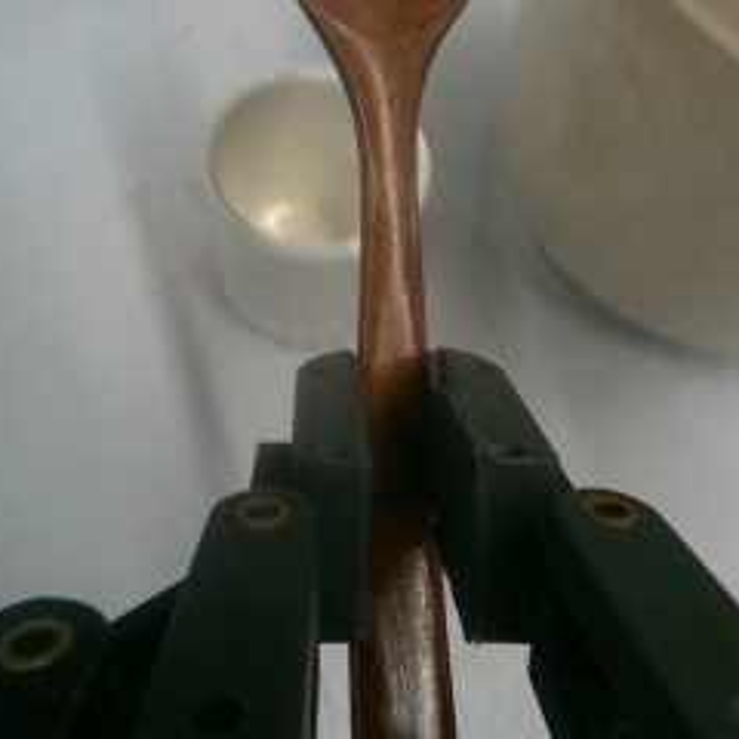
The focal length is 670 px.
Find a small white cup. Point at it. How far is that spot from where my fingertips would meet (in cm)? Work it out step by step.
Where the fingertips would meet: at (387, 407), depth ~ 11.2 cm
Small white cup: at (284, 155), depth ~ 21.8 cm
Forward = object depth - fingertip depth = 21.8 - 11.2 = 10.6 cm
Right of the fingertips ~ -2.5 cm
Down from the fingertips ~ -7.6 cm
Distance = sqrt(forward**2 + right**2 + down**2) = sqrt(10.6**2 + (-2.5)**2 + (-7.6)**2) = 13.3 cm
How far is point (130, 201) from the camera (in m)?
0.25
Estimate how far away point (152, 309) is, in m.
0.24
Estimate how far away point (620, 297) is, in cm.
22.0
